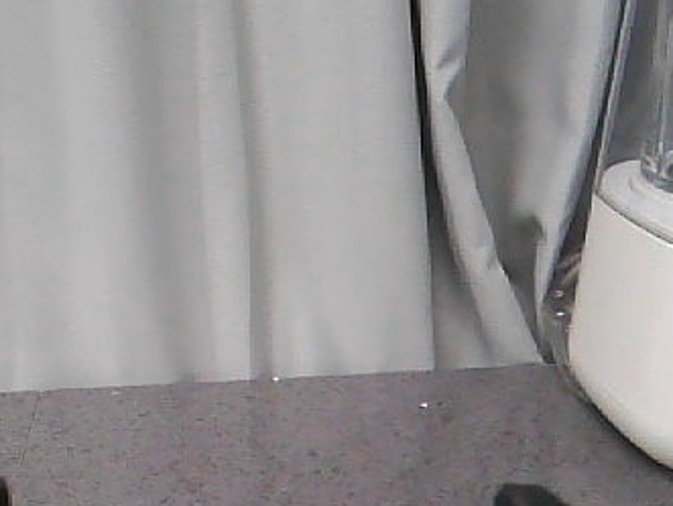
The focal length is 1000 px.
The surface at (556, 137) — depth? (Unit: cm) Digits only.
79.3
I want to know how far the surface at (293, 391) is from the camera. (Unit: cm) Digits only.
78.6
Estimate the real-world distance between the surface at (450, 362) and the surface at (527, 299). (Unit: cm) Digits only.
7.9
